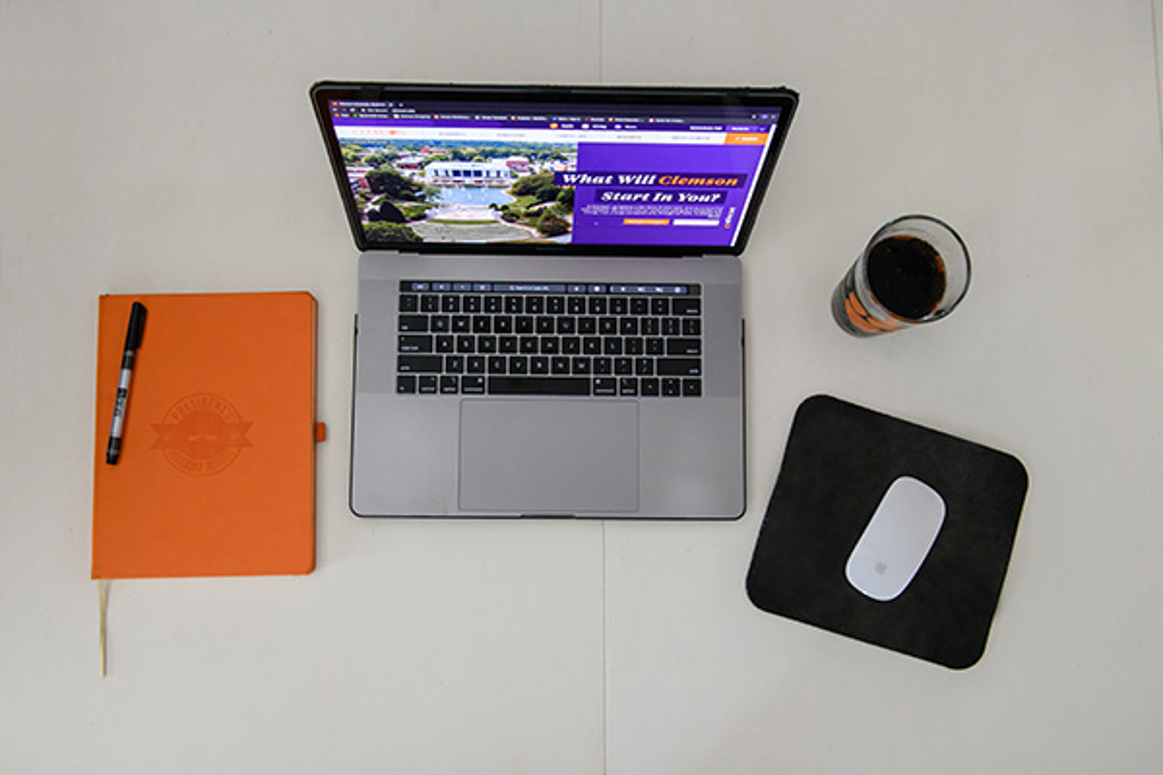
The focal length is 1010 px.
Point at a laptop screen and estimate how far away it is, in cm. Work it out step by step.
Pixel: (553, 165)
Opposite edges: (332, 161), (770, 169)
Size in pixels = √((770 - 332)² + (169 - 161)²) = 438 px
Real size ≈ 34.9 cm
Depth = focal length × real size / size in pixels = 1010 × 34.9 / 438 = 80.5 cm
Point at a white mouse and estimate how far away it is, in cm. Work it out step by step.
Pixel: (896, 539)
Opposite edges: (865, 593), (927, 485)
Size in pixels = √((927 - 865)² + (593 - 485)²) = 125 px
Real size ≈ 10.9 cm
Depth = focal length × real size / size in pixels = 1010 × 10.9 / 125 = 88.1 cm
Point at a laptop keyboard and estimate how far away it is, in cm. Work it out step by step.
Pixel: (547, 340)
Opposite edges: (400, 340), (698, 340)
Size in pixels = 698 - 400 = 298 px
Real size ≈ 26.2 cm
Depth = focal length × real size / size in pixels = 1010 × 26.2 / 298 = 88.8 cm
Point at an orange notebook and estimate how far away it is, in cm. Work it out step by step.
Pixel: (208, 436)
Opposite edges: (188, 574), (227, 295)
Size in pixels = √((227 - 188)² + (574 - 295)²) = 282 px
Real size ≈ 24.7 cm
Depth = focal length × real size / size in pixels = 1010 × 24.7 / 282 = 88.5 cm
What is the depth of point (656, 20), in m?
0.937
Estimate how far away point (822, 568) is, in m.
0.882
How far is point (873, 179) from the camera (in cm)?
92.7
